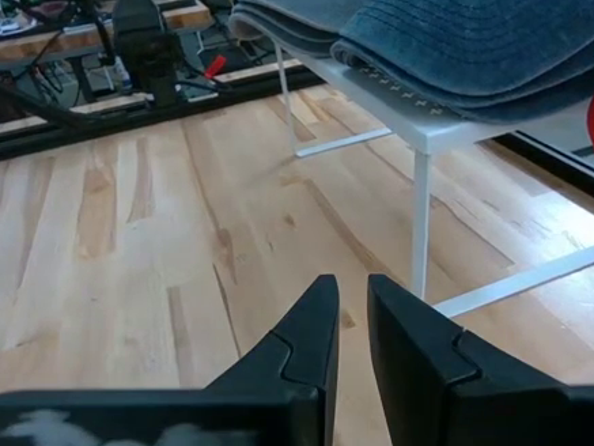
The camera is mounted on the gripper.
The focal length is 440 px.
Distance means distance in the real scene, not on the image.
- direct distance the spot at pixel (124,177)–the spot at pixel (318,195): 27.0 centimetres
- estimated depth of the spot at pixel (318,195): 48.6 centimetres
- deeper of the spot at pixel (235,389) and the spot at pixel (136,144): the spot at pixel (136,144)
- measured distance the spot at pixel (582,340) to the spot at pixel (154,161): 53.2 centimetres
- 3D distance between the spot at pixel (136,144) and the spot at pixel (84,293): 32.1 centimetres
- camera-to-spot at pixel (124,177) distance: 58.6 centimetres
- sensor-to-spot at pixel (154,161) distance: 61.3 centimetres
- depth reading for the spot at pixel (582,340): 29.0 centimetres
